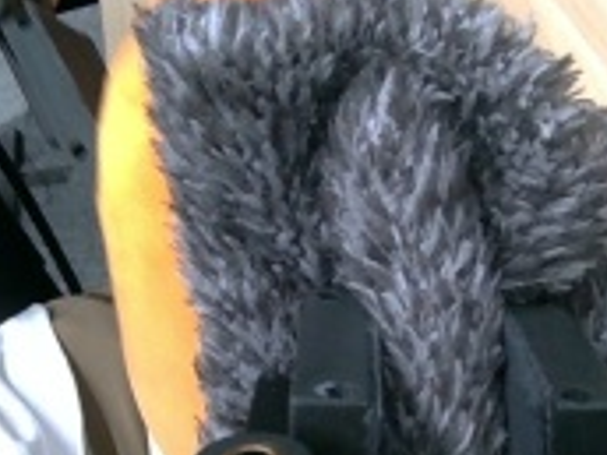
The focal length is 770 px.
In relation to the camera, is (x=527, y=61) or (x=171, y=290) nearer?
(x=527, y=61)

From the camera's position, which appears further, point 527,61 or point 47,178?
point 47,178

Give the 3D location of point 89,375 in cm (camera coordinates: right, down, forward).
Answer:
(-10.5, 7.4, 38.2)

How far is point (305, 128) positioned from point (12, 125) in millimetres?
1651

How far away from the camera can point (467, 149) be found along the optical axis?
0.086m

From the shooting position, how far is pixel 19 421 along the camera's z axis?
0.355m

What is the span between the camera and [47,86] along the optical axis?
151 mm

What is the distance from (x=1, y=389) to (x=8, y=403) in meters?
0.011

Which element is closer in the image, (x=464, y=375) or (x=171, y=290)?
(x=464, y=375)

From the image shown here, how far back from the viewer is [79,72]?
0.157m

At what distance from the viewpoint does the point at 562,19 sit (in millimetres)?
287

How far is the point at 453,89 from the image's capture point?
86mm

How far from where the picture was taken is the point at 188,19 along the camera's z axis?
8.7cm

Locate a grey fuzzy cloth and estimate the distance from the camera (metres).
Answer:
(591, 213), 0.085 metres

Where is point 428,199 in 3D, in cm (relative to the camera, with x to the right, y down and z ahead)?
(1.4, -0.3, 8.3)

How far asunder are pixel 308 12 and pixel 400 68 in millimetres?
12

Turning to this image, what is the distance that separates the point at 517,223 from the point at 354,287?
0.020 metres

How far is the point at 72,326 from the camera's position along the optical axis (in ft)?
1.319
